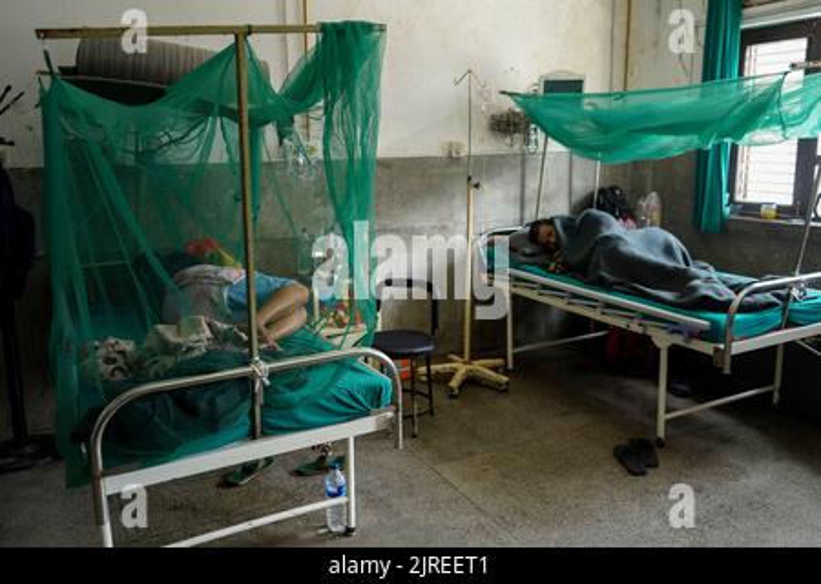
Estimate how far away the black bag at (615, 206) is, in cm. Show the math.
Edge pixels: (596, 198), (636, 219)
True size ~ 32.4 cm
Apparent size = sqrt((636 - 596)**2 + (219 - 198)**2) = 45 px
Focal length ~ 690 px
Distance = focal length * true size / apparent size = 690 * 32.4 / 45 = 496.8 cm
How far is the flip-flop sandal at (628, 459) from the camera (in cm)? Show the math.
Edge pixels: (618, 444), (643, 475)
True size ~ 19.0 cm
Apparent size = sqrt((643 - 618)**2 + (475 - 444)**2) = 40 px
Distance = focal length * true size / apparent size = 690 * 19.0 / 40 = 327.8 cm
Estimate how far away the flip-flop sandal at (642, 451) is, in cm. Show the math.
Edge pixels: (636, 437), (656, 468)
True size ~ 17.2 cm
Apparent size = sqrt((656 - 636)**2 + (468 - 437)**2) = 37 px
Distance = focal length * true size / apparent size = 690 * 17.2 / 37 = 320.8 cm
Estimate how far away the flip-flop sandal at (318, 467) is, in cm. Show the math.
Edge pixels: (292, 471), (345, 460)
True size ~ 25.3 cm
Apparent size = sqrt((345 - 292)**2 + (471 - 460)**2) = 54 px
Distance = focal length * true size / apparent size = 690 * 25.3 / 54 = 323.3 cm
